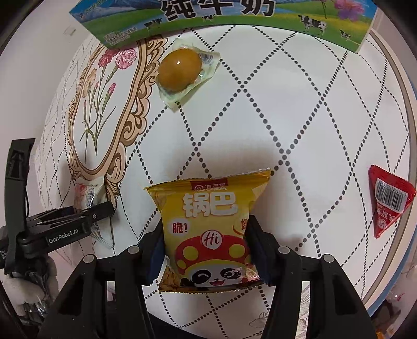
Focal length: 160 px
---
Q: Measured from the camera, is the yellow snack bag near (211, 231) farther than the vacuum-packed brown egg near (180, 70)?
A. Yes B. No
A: B. No
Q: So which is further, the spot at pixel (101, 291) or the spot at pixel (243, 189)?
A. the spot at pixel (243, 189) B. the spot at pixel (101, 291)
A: A. the spot at pixel (243, 189)
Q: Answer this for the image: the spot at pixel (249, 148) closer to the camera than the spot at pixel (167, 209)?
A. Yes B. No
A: B. No
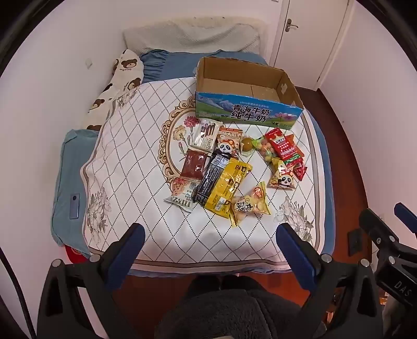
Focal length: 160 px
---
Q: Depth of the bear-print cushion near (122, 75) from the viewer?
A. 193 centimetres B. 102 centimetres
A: B. 102 centimetres
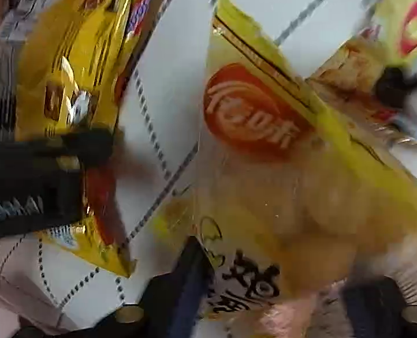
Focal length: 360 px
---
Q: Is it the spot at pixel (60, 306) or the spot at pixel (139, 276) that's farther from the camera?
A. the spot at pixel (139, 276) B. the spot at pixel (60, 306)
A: B. the spot at pixel (60, 306)
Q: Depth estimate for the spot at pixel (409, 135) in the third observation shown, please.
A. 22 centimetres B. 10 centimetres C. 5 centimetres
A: B. 10 centimetres
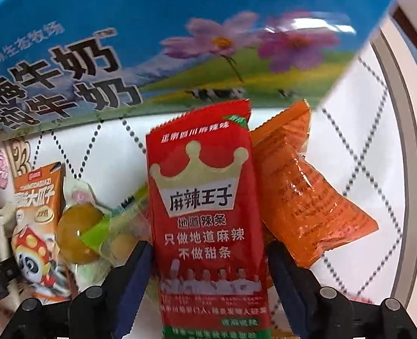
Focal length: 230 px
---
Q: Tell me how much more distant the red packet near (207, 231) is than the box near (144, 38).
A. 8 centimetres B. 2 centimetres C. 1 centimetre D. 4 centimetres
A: B. 2 centimetres
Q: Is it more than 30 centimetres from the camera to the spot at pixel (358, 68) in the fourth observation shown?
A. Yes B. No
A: B. No
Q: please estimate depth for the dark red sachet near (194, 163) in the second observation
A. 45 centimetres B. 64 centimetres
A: A. 45 centimetres
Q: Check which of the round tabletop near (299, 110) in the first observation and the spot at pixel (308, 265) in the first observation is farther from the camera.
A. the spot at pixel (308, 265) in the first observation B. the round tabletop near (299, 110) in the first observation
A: B. the round tabletop near (299, 110) in the first observation
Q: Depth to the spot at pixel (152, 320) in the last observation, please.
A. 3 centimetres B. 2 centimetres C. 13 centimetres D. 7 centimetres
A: C. 13 centimetres
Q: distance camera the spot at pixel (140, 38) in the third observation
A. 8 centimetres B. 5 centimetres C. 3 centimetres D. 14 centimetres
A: D. 14 centimetres
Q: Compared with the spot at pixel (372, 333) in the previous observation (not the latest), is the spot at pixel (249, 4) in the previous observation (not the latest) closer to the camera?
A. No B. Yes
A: A. No
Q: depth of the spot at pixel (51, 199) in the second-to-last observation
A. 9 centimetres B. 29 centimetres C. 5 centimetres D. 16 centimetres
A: A. 9 centimetres
